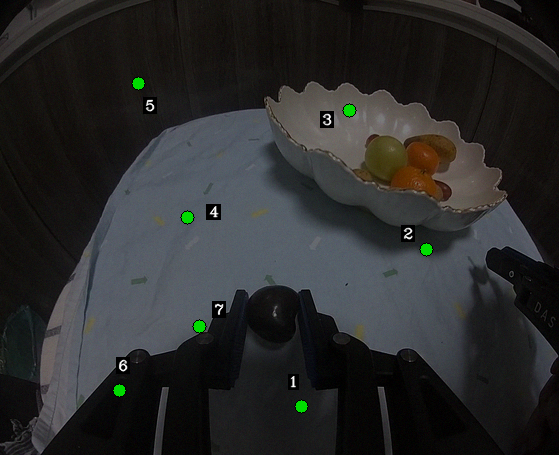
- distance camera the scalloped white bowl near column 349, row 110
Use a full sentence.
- As far as I can tell, the scalloped white bowl near column 349, row 110 is 30.4 cm from the camera.
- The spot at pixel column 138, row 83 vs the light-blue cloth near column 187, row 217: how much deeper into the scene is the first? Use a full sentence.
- The spot at pixel column 138, row 83 is farther from the camera than the light-blue cloth near column 187, row 217 by 9.3 cm.
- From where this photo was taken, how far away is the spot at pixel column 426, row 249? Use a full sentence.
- The camera depth at the spot at pixel column 426, row 249 is 17.2 cm.
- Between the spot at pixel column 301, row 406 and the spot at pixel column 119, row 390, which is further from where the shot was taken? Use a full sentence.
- From the camera's viewpoint, the farther of the spot at pixel column 119, row 390 and the spot at pixel column 301, row 406 is the spot at pixel column 301, row 406.
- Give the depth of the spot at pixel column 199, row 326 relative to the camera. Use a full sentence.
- The range from the camera to the spot at pixel column 199, row 326 is 12.7 cm.
